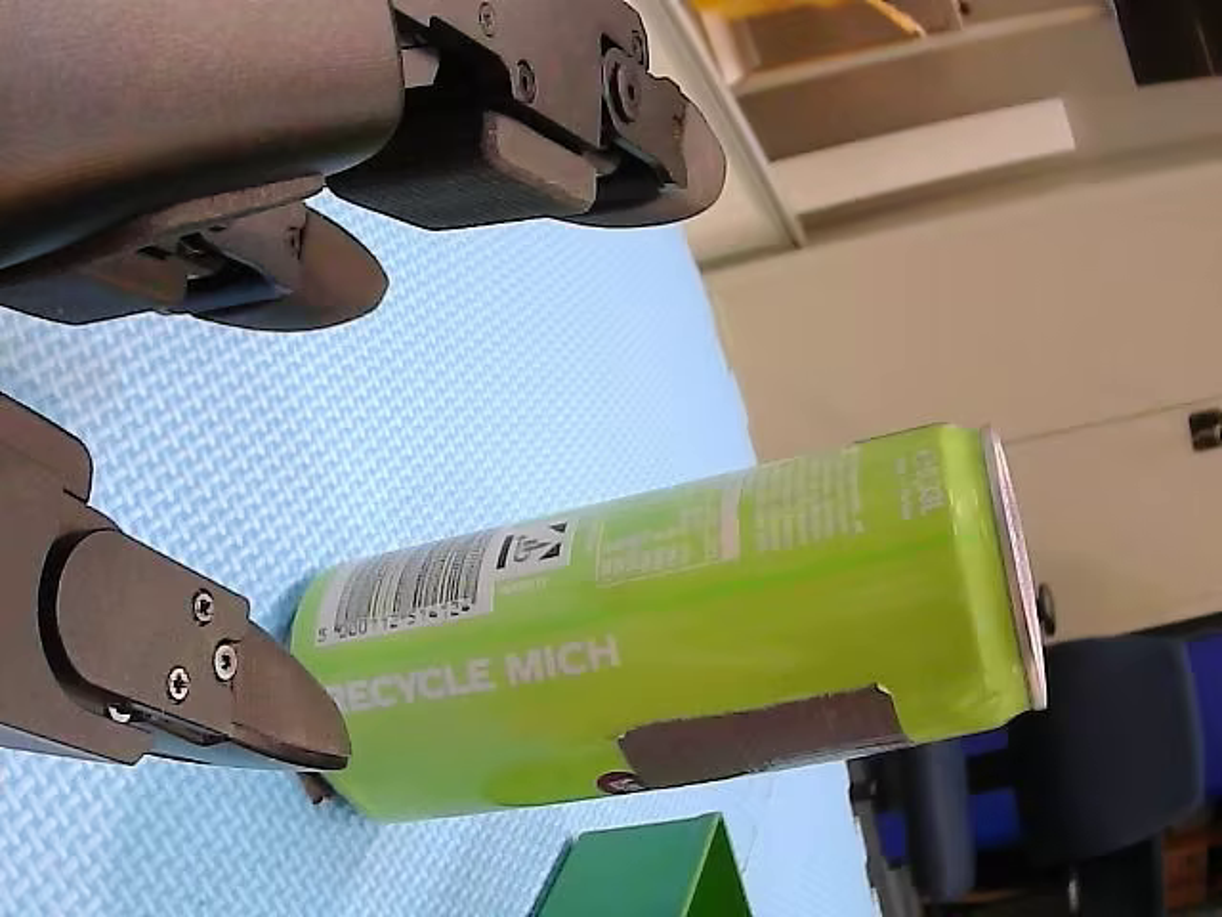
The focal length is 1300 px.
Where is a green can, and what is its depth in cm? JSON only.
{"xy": [821, 606], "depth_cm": 20.6}
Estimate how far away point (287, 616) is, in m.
0.259
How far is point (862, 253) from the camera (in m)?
2.349
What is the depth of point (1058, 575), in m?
2.325
